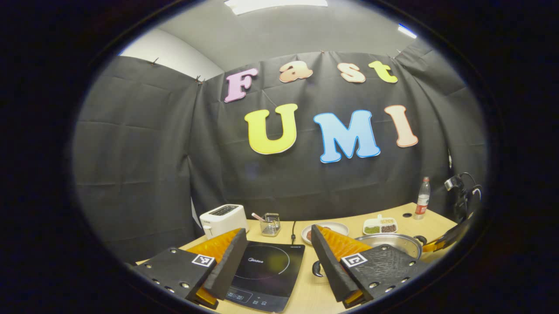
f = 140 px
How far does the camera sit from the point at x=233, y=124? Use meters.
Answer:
0.926 meters
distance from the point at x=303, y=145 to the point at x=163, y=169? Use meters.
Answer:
0.974 meters
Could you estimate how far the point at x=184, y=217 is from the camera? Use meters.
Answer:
0.769 meters
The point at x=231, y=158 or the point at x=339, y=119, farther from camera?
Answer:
The point at x=231, y=158
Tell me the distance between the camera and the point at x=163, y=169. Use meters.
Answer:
0.730 meters
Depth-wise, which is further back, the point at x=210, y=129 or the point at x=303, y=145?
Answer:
The point at x=210, y=129
